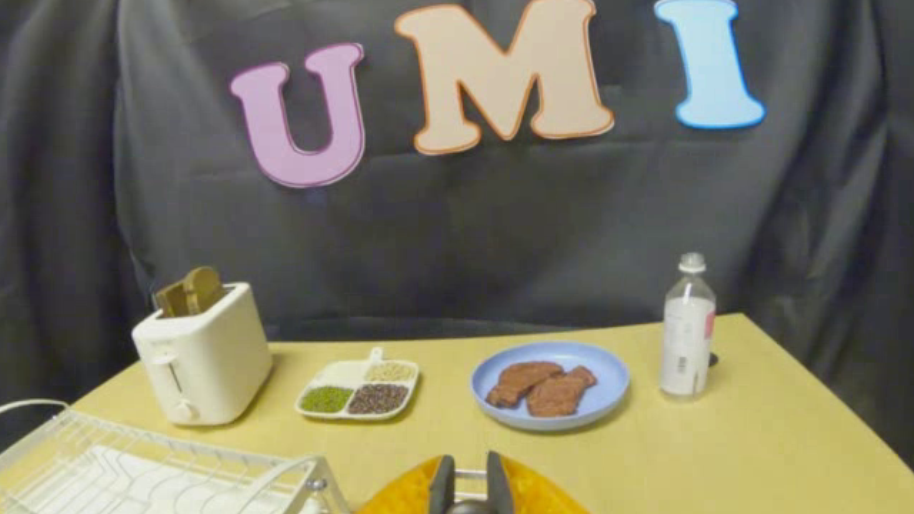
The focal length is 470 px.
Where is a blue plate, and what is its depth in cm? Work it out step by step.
Pixel: (569, 354)
Edges: (471, 386), (627, 386)
Size in pixels = 627 - 471 = 156 px
Actual size ≈ 20.3 cm
Distance = focal length · actual size / size in pixels = 470 · 20.3 / 156 = 61.2 cm
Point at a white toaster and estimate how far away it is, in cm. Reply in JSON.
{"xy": [207, 357], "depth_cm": 53.3}
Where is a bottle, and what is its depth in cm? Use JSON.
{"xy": [689, 314], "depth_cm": 49.7}
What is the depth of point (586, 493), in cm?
40.3
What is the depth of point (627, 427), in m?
0.490
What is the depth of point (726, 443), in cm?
42.7
